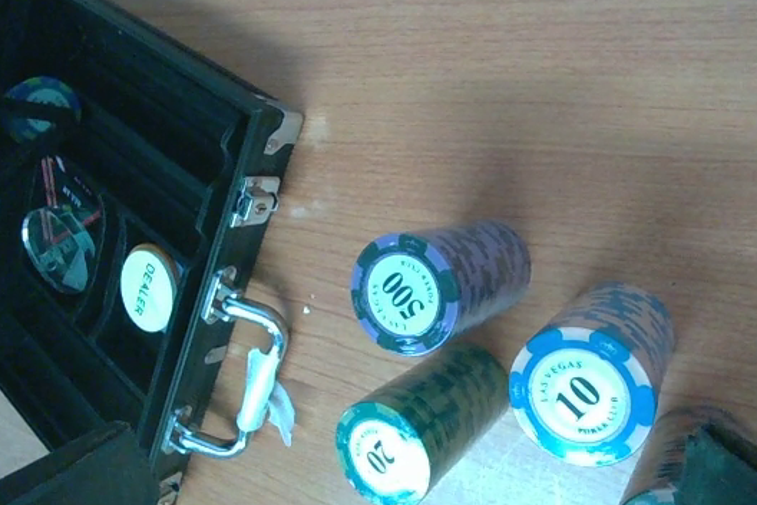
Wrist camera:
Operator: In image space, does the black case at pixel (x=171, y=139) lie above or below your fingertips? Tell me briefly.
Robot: The black case at pixel (x=171, y=139) appears above the fingertips in the frame.
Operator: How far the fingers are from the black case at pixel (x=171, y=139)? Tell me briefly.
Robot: Estimated at 26.9 cm.
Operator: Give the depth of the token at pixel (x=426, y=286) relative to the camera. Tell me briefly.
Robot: Close to 17.5 cm.
